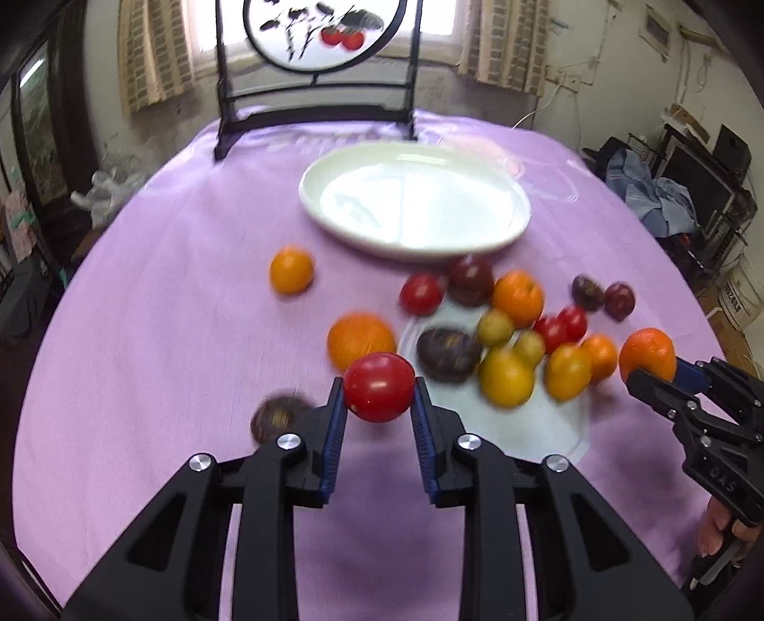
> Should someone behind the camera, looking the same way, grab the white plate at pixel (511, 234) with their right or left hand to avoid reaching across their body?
right
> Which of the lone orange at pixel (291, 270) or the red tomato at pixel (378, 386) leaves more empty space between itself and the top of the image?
the red tomato
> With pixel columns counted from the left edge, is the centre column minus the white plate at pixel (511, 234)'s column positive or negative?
negative
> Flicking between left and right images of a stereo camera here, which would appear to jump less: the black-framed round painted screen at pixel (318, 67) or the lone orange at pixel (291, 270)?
the black-framed round painted screen
